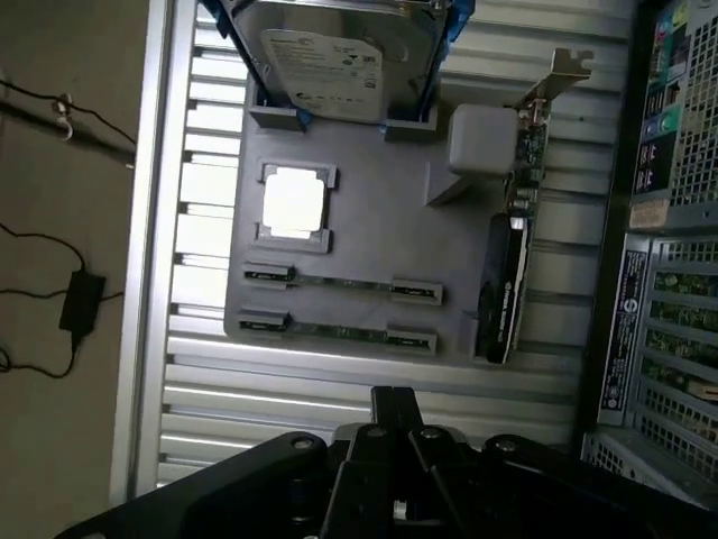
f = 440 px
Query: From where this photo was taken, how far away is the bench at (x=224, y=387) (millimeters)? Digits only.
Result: 352
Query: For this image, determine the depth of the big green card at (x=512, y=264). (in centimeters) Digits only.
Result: 25.8
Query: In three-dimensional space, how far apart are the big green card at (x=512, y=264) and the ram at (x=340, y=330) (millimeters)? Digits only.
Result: 139
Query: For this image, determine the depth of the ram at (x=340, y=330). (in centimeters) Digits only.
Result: 33.7
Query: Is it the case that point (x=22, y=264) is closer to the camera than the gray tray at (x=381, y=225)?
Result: No
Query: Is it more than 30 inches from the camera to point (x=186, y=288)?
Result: No
